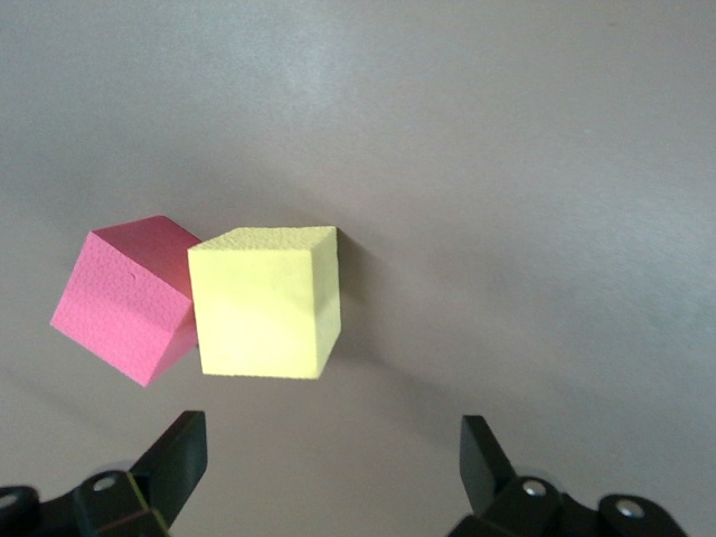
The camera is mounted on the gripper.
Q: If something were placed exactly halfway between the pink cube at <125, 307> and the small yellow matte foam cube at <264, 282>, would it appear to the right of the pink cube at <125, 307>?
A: Yes.
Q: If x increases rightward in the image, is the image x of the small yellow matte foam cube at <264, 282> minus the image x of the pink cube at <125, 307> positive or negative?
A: Positive.
